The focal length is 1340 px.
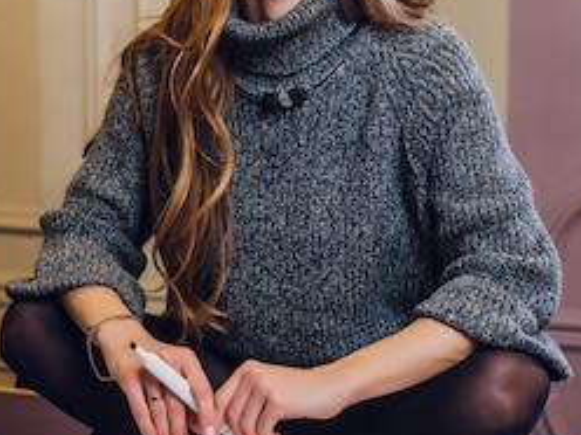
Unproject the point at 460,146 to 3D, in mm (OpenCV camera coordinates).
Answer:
(173, -74, 1397)

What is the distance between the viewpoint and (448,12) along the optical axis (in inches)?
103

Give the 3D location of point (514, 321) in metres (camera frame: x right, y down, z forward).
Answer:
(0.21, 0.10, 1.28)

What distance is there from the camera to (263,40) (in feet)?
4.80

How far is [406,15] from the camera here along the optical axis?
4.91ft

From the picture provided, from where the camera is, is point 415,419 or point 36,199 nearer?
point 415,419

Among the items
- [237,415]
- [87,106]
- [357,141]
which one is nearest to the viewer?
[237,415]

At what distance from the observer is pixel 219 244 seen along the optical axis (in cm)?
146

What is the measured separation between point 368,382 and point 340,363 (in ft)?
0.11

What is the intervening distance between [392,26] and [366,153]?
0.15m

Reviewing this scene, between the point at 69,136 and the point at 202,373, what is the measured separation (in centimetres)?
171

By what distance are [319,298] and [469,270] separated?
18 centimetres

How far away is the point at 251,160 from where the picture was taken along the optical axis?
1.46 meters

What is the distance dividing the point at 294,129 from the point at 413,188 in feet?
0.47

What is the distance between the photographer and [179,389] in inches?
48.1

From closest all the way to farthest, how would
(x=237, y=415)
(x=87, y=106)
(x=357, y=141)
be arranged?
1. (x=237, y=415)
2. (x=357, y=141)
3. (x=87, y=106)

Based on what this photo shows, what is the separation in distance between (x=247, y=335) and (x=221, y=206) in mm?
144

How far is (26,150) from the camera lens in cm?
296

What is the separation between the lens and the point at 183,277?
4.87 feet

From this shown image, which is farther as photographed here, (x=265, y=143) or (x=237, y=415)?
(x=265, y=143)

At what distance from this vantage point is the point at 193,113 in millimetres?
1488

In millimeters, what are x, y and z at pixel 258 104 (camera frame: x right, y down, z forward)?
(-35, -125, 1474)
